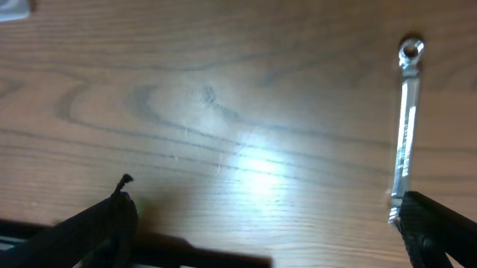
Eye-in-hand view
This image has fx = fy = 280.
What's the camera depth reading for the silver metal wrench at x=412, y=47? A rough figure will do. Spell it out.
Two hundred millimetres.

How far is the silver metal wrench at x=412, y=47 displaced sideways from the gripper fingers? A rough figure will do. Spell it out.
Right one hundred seven millimetres.

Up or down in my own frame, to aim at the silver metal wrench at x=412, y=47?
Up.

